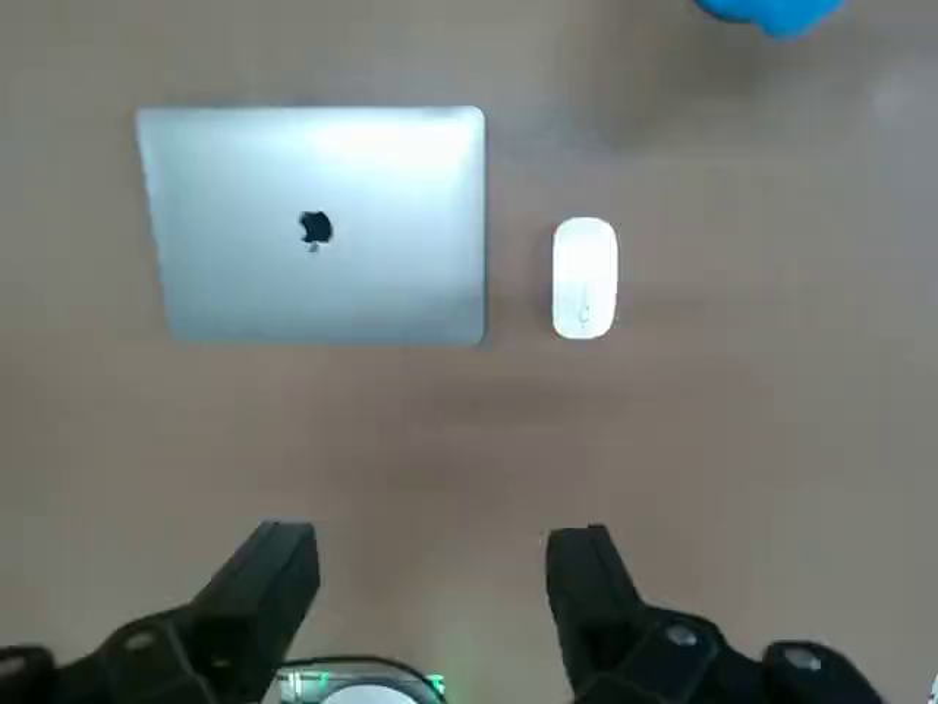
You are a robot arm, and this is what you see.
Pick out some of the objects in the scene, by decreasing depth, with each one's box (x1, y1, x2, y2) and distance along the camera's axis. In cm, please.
- white computer mouse: [553, 217, 618, 340], 51.7 cm
- silver laptop: [136, 107, 485, 345], 51.7 cm

